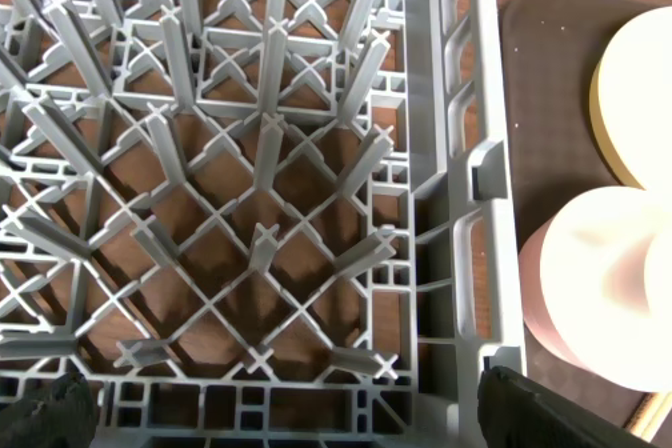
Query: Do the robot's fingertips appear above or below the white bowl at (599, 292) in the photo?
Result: Below
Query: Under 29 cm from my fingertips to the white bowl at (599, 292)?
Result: Yes
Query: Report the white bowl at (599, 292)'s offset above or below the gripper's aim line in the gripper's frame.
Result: 5.2 cm down
